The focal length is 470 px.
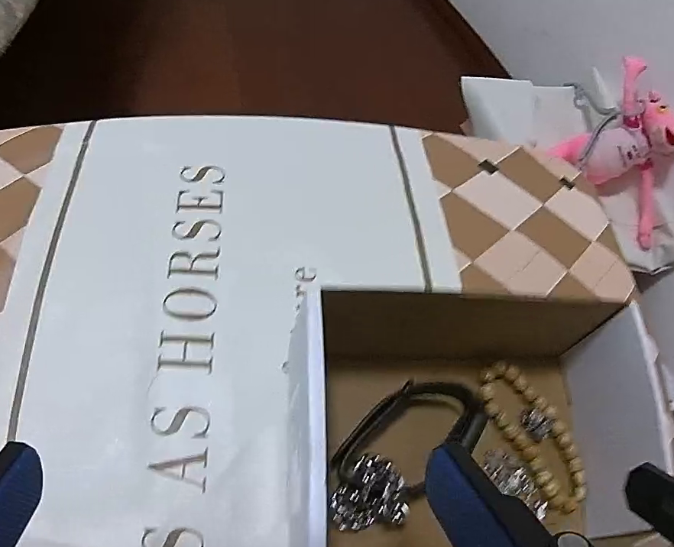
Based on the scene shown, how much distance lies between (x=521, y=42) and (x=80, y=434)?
51.56 inches

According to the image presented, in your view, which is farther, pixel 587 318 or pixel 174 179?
pixel 174 179

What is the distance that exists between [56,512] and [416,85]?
125.1 centimetres

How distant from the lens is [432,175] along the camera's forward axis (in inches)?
13.14

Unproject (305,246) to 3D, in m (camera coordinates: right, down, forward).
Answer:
(-0.019, -0.016, 0.278)

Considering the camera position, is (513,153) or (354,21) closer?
(513,153)

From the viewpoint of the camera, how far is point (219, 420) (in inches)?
8.38

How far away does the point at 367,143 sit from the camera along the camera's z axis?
1.111 ft

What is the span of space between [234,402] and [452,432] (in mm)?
107

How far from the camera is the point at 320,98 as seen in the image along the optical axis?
107.7cm

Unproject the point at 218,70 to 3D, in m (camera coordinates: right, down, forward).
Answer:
(-0.273, -0.515, 1.076)

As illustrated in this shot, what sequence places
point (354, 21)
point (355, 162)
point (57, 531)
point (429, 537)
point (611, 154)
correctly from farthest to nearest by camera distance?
point (354, 21) > point (611, 154) > point (355, 162) > point (429, 537) > point (57, 531)

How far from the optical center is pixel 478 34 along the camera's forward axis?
1.29 metres

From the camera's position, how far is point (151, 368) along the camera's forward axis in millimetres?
219

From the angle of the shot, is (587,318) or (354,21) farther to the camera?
(354,21)

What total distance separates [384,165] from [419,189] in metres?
0.03

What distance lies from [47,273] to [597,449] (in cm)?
33.4

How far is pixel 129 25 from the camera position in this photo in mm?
1151

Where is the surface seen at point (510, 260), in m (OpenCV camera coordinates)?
(0.119, -0.010, 0.306)

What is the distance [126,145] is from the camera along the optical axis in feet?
0.97

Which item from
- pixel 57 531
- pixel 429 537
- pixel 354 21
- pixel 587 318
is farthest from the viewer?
pixel 354 21

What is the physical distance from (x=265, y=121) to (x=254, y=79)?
0.84 metres

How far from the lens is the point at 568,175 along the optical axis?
1.238 ft
